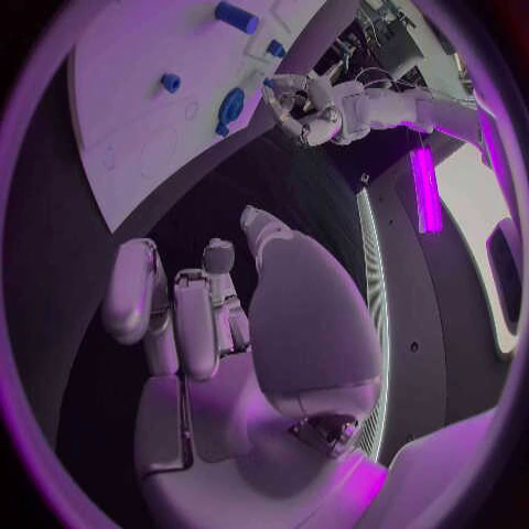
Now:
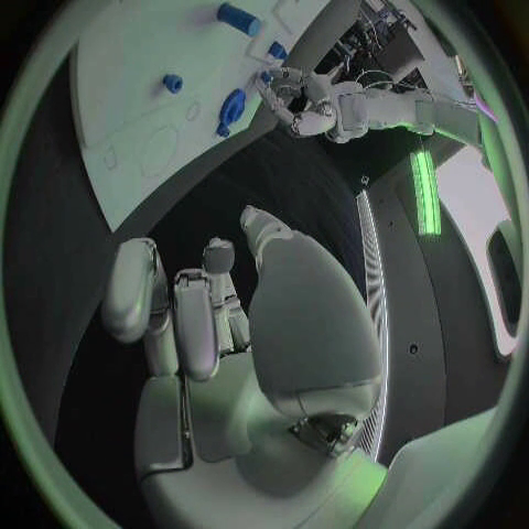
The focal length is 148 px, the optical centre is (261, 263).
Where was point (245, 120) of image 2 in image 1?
[244, 119]
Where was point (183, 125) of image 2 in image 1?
[182, 124]
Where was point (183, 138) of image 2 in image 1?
[182, 138]
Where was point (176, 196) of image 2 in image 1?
[176, 196]
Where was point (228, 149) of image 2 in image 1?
[227, 148]
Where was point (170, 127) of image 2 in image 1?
[168, 126]
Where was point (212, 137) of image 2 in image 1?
[211, 136]
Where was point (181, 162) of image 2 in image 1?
[180, 162]
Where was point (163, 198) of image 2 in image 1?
[163, 199]
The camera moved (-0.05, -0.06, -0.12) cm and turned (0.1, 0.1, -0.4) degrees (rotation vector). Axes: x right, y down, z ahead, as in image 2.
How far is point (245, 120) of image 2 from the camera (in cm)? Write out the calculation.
In image 1: (244, 119)
Lens distortion: small
Without the rotation = (244, 119) rotated by (-0.1, -0.1, 0.4) degrees = (245, 119)
Shift in y = 119 - 120 = -1 px, too small to triangulate
Depth ≈ 31.7 cm
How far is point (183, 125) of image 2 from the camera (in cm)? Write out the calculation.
In image 1: (182, 124)
Lens distortion: too large to triangulate
Depth ≈ 15.1 cm
